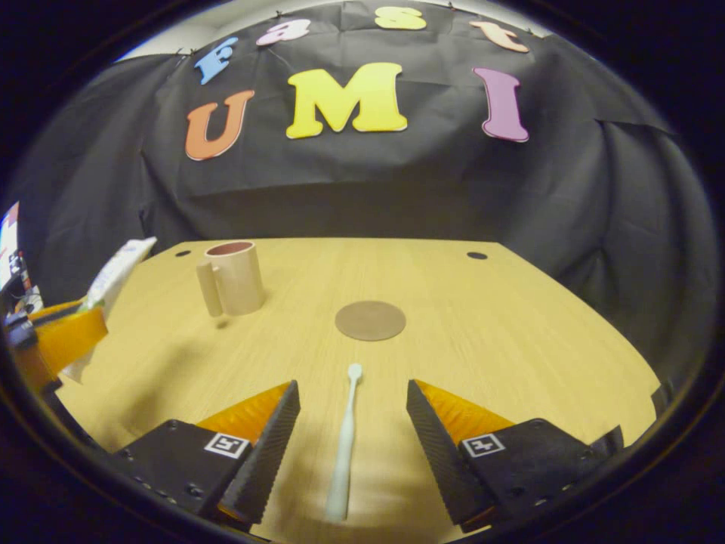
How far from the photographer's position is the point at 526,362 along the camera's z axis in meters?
0.215

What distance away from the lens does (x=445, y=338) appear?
0.275m

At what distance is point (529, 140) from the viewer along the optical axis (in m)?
0.463

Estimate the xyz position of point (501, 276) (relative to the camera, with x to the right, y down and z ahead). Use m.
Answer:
(0.289, 0.010, 0.445)

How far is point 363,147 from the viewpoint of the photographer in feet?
1.957

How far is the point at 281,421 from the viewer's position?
0.097 m

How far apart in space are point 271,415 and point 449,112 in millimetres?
762

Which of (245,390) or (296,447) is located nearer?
(296,447)

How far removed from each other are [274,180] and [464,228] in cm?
59.5

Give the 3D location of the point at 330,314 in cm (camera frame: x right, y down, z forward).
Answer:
(-4.5, 6.7, 33.0)

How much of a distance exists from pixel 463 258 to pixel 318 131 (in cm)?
57.2

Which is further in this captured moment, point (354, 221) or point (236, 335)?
point (354, 221)

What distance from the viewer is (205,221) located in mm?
718

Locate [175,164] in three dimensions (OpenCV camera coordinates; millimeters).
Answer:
(-736, -495, 648)

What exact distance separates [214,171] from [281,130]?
0.289m

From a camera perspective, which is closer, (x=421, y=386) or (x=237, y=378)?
(x=421, y=386)

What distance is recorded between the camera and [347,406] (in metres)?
0.178

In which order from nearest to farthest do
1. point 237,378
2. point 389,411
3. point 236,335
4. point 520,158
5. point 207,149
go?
point 389,411 < point 237,378 < point 236,335 < point 520,158 < point 207,149

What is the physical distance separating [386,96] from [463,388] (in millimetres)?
778

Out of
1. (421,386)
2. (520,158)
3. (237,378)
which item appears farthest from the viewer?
(520,158)

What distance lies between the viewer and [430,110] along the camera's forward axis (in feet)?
1.677

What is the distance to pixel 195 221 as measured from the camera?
71.6cm

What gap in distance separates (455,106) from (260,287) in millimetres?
702
